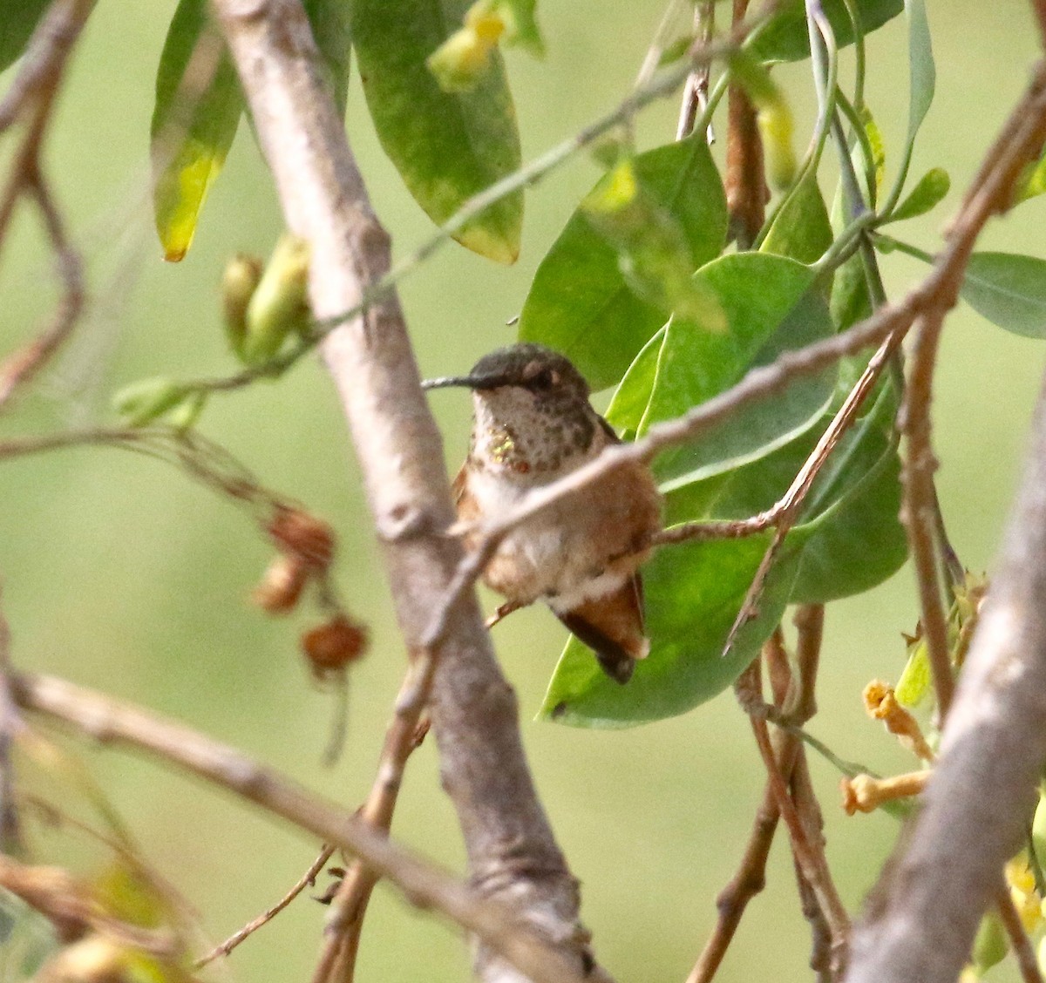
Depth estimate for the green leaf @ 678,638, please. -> Its depth is about 387 millimeters.
